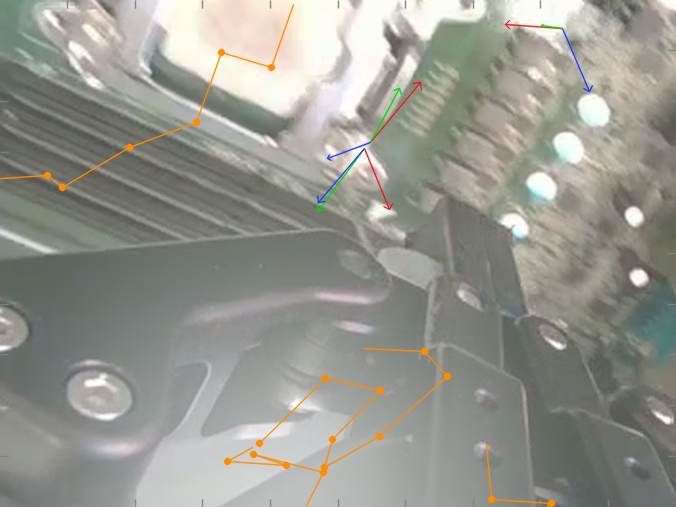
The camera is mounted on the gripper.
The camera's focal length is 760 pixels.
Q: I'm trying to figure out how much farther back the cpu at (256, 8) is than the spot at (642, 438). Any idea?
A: 10.6 cm
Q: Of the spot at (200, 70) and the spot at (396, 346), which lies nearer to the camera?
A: the spot at (396, 346)
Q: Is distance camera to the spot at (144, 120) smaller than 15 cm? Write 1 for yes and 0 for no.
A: 0
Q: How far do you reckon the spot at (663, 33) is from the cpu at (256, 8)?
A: 11.1 cm
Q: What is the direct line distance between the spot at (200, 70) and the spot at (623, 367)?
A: 16.5 cm
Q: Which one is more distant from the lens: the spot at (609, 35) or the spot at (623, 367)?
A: the spot at (623, 367)
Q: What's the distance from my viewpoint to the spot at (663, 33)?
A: 20.5 cm
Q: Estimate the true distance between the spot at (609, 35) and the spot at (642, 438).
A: 14.4 cm
